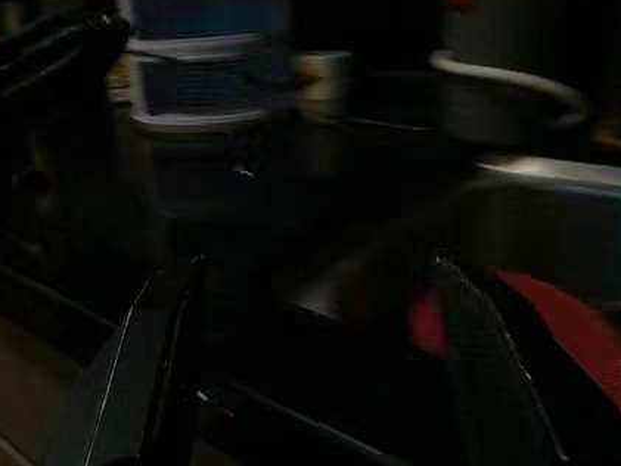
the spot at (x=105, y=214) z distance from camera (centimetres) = 48
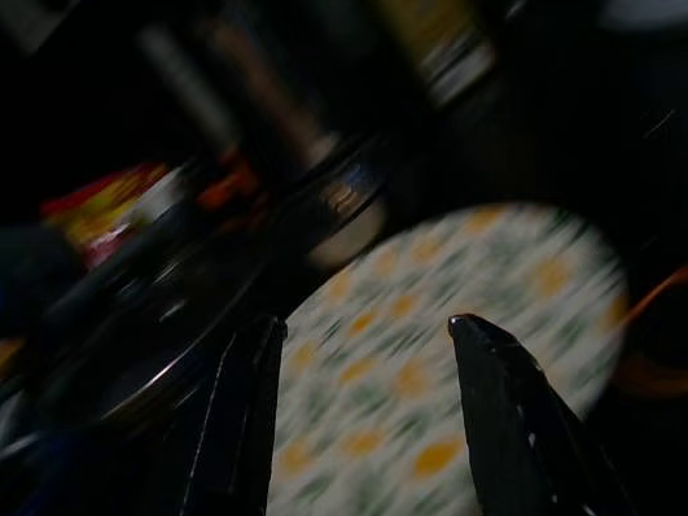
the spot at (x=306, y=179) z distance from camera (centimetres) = 42
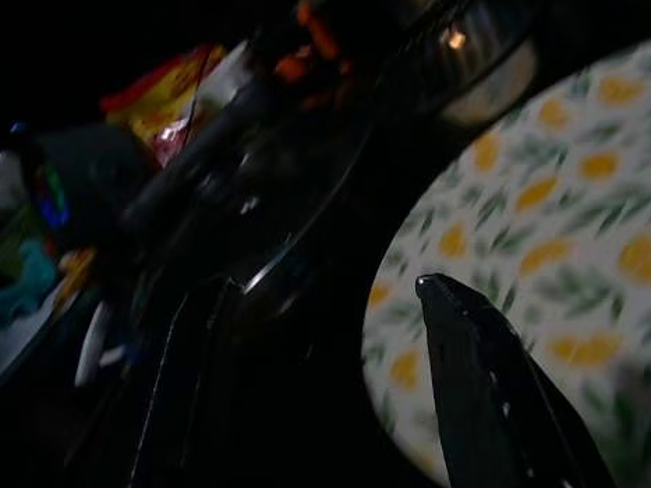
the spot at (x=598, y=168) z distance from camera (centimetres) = 21
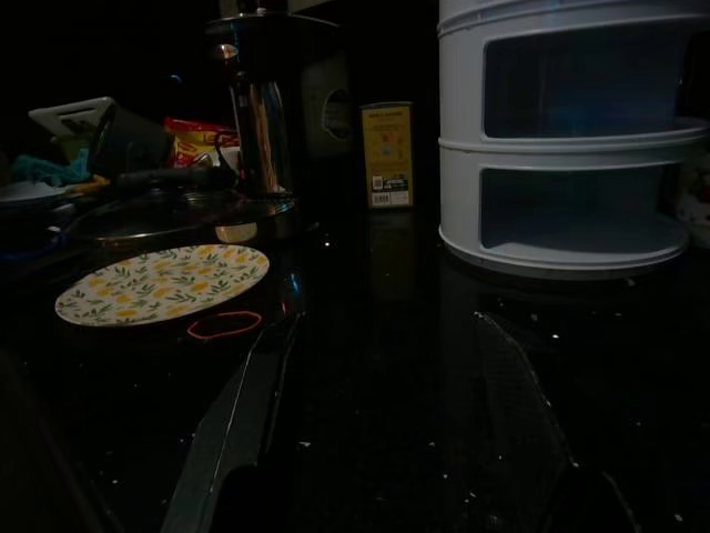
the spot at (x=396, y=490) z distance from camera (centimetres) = 19
